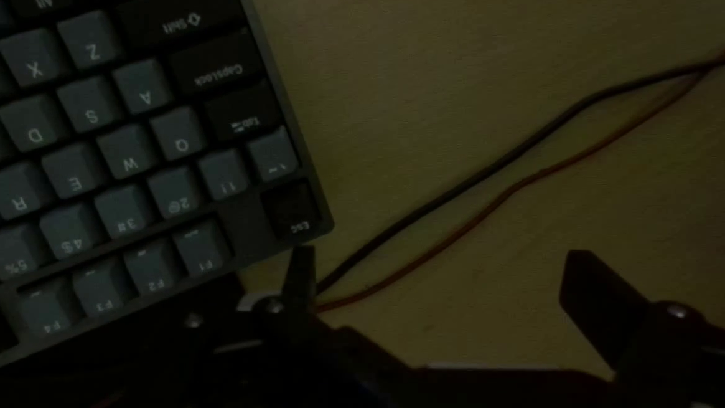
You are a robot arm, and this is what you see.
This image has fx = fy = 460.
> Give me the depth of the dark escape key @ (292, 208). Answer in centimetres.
about 18.7 centimetres
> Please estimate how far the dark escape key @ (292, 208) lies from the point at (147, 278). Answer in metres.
about 0.061 metres
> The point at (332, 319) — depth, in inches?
about 9.2 inches
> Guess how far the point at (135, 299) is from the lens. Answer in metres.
about 0.176 metres
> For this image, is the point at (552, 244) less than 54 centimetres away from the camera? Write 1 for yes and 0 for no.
1
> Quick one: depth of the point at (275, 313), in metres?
about 0.112 metres
